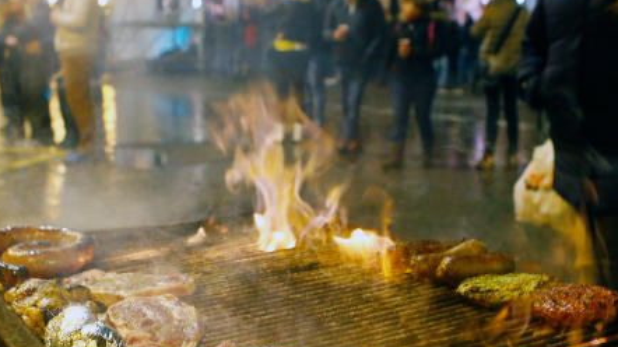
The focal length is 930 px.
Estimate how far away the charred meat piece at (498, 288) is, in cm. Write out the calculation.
Endpoints: (455, 287), (553, 280)
Actual size ≈ 25.4 cm
Apparent size = √((553 - 455)² + (287 - 280)²) = 98 px
Depth = focal length × actual size / apparent size = 930 × 25.4 / 98 = 241.0 cm
